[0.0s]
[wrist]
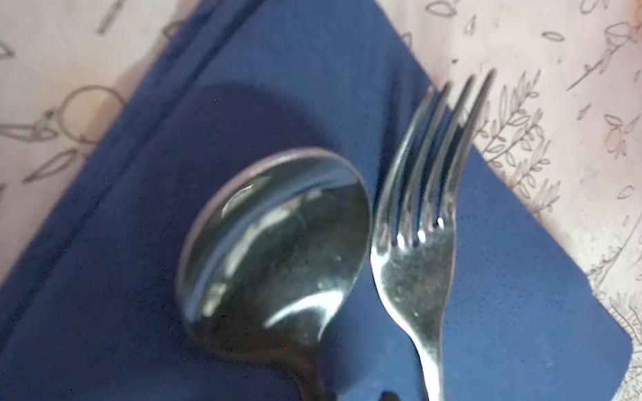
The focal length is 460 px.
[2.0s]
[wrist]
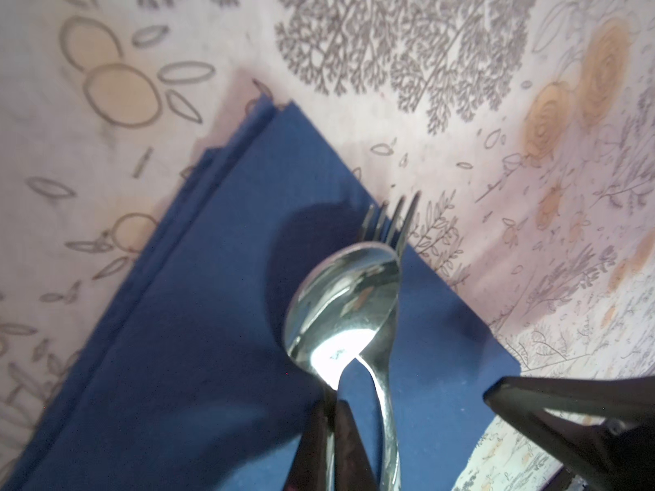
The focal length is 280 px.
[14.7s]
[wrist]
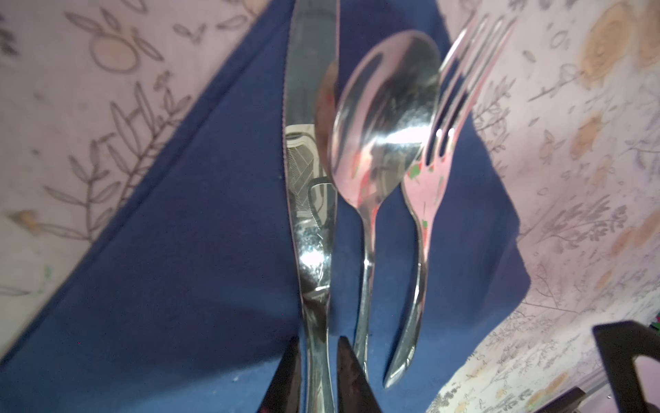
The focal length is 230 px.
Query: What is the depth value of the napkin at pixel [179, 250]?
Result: 6.4 cm
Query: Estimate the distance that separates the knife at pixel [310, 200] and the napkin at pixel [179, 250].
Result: 3.9 cm
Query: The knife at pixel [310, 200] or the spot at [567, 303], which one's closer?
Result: the knife at pixel [310, 200]
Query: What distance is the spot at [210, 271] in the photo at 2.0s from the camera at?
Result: 6.5 cm
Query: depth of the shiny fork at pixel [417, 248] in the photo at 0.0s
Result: 10.0 cm
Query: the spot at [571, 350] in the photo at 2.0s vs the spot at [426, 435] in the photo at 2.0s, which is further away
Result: the spot at [571, 350] in the photo at 2.0s
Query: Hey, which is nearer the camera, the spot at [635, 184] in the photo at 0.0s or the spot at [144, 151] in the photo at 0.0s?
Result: the spot at [144, 151] in the photo at 0.0s
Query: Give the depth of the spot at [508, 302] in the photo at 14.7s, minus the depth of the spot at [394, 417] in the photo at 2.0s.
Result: 4.1 cm
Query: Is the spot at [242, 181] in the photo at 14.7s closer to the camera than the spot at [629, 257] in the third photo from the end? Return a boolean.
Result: true
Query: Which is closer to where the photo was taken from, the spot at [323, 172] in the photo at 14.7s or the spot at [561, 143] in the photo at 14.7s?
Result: the spot at [323, 172] in the photo at 14.7s
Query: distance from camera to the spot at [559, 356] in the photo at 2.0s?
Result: 19.8 cm
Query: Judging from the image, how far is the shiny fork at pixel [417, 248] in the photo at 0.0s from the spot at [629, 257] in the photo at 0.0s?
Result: 11.1 cm
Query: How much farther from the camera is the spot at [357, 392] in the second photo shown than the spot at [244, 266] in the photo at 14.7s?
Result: 2.4 cm
